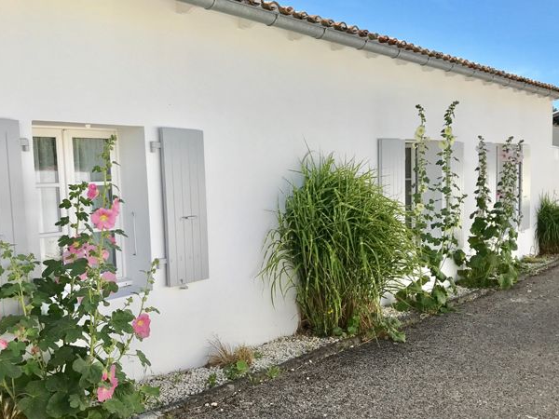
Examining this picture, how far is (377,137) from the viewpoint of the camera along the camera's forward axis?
710 cm

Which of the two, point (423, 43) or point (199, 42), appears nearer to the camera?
point (199, 42)

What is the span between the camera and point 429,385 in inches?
184

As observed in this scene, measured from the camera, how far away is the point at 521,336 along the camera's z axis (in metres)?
6.11

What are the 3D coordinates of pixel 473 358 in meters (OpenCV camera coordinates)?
(2.15, 1.65, 5.37)

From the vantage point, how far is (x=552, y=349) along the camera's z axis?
5666 millimetres

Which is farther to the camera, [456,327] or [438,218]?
[438,218]

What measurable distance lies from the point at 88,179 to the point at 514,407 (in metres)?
4.36

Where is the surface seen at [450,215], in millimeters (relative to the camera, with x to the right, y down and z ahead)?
(2846, 100, 8057)

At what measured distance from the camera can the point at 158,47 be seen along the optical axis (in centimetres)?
448

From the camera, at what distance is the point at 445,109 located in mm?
8460

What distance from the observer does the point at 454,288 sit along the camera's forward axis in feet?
25.5

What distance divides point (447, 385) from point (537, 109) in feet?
29.0

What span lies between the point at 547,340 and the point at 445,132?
3.25 m

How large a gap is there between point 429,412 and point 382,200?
2481mm

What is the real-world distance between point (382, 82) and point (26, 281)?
5667 mm

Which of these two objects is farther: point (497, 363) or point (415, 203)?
point (415, 203)

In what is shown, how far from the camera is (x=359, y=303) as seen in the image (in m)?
5.80

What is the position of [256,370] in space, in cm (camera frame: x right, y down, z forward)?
(-24, 167, 487)

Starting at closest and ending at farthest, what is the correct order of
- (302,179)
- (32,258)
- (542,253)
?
(32,258) < (302,179) < (542,253)

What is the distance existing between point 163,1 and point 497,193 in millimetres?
7189

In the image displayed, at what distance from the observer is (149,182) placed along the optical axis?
14.5 ft

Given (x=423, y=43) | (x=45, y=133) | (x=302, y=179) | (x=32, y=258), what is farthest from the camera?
(x=423, y=43)
